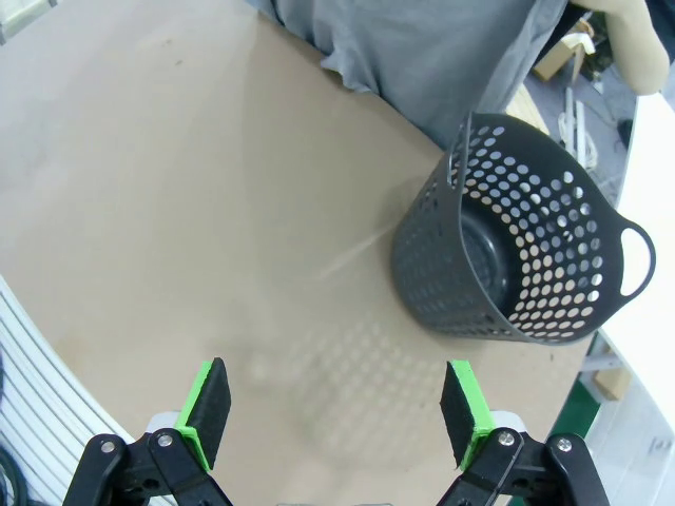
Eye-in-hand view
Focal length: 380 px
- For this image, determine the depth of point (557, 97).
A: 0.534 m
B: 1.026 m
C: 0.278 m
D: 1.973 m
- D: 1.973 m
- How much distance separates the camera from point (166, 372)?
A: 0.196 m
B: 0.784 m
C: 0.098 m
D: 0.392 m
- D: 0.392 m
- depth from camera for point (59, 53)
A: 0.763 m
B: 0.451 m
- B: 0.451 m
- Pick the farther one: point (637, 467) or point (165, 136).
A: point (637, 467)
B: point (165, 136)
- A: point (637, 467)
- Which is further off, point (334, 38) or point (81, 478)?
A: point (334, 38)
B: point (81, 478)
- A: point (334, 38)
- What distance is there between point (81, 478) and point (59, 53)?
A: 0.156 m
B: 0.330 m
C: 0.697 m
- C: 0.697 m
